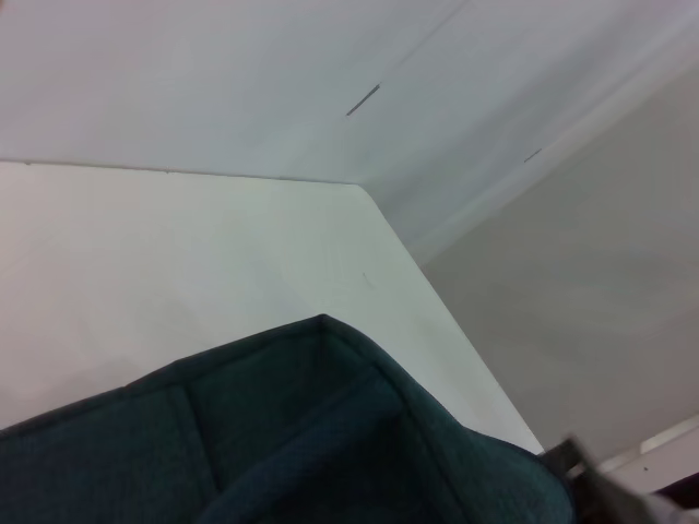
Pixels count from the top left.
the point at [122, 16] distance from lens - 37.9 cm
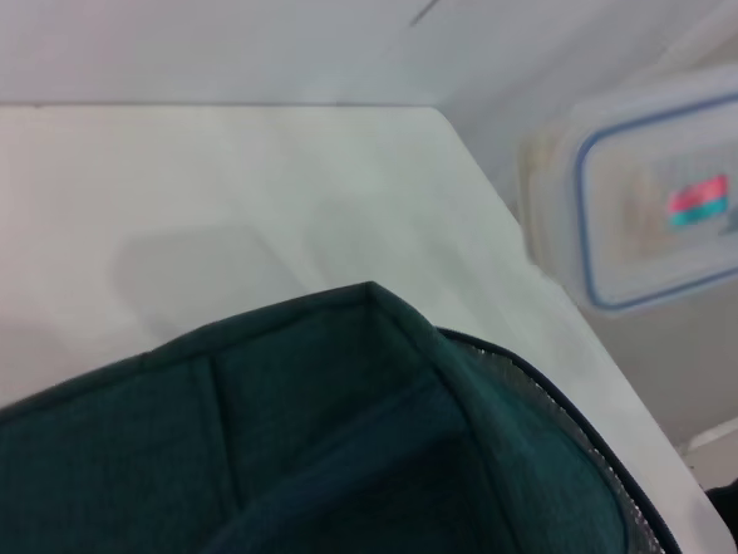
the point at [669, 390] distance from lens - 159.2 cm
